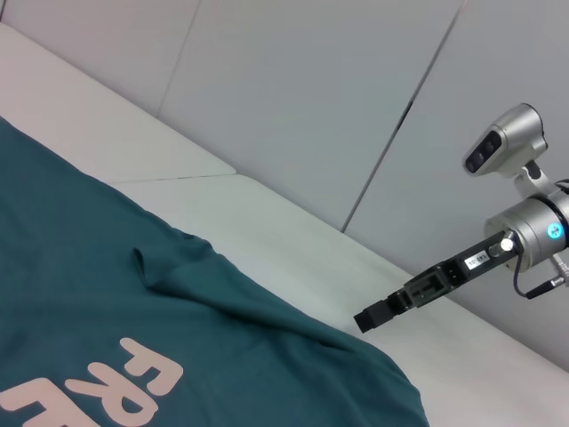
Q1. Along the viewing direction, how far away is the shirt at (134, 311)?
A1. 38.9 cm

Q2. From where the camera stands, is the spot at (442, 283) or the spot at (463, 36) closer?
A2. the spot at (442, 283)

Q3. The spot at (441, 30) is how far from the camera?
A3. 74.0 cm

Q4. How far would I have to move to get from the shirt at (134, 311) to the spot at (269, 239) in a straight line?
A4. 29.1 cm

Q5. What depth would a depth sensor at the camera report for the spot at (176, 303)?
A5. 41.6 cm

